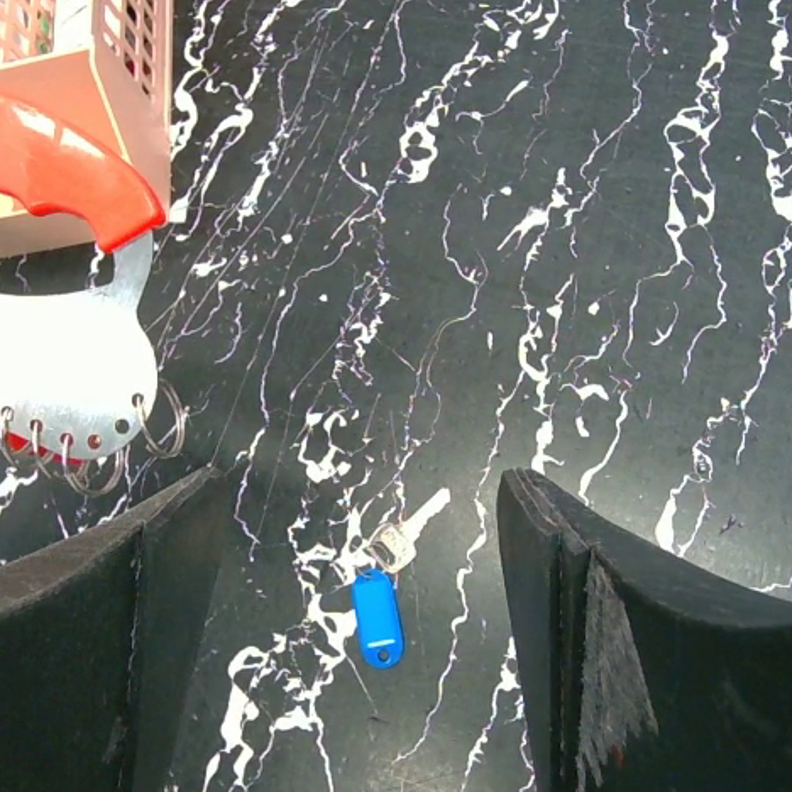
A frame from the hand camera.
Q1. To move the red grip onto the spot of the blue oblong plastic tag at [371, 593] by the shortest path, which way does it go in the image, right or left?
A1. right

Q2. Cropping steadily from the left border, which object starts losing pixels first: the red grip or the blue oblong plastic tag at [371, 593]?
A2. the red grip

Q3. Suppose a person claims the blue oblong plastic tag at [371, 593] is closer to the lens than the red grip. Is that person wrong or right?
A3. wrong

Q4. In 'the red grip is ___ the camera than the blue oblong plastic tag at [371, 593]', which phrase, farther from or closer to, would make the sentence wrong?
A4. farther from

